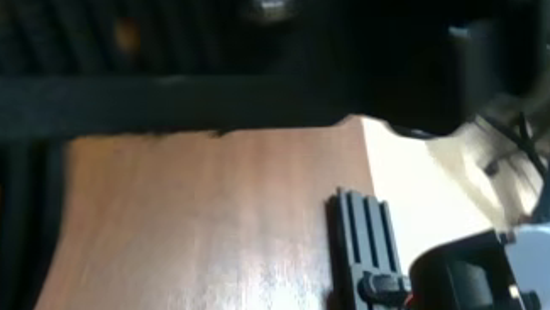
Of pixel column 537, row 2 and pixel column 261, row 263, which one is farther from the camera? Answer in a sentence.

Comparing how far pixel column 261, row 263 and pixel column 537, row 2 are from the camera, the farther is pixel column 261, row 263.

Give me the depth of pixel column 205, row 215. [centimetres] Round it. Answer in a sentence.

In camera coordinates, pixel column 205, row 215 has a depth of 49 centimetres.

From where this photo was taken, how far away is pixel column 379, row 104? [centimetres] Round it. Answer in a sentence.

The distance between the lens and pixel column 379, row 104 is 10 centimetres.

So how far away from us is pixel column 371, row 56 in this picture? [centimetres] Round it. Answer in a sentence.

Pixel column 371, row 56 appears at a camera distance of 10 centimetres.

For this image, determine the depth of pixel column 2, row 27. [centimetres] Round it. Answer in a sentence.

From the lens, pixel column 2, row 27 is about 8 centimetres away.

